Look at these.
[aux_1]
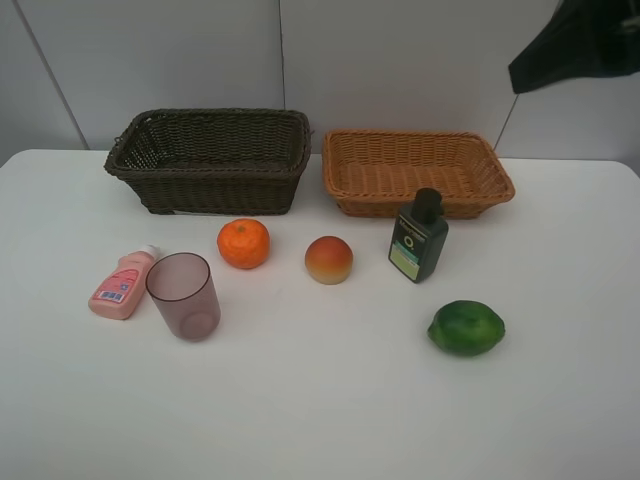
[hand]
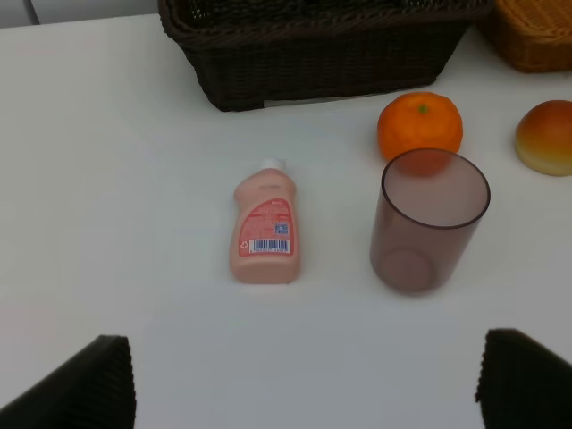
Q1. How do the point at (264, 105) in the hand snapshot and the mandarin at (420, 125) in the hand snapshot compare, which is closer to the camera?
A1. the mandarin at (420, 125) in the hand snapshot

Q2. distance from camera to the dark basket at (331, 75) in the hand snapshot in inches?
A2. approx. 20.3 inches

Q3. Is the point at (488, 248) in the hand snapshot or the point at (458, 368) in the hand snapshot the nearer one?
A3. the point at (458, 368) in the hand snapshot

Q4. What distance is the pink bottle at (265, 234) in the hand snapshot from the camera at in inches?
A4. approx. 16.1 inches

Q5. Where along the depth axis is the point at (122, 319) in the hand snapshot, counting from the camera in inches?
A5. approx. 15.6 inches

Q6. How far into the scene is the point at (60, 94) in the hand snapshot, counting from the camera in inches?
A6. approx. 21.3 inches

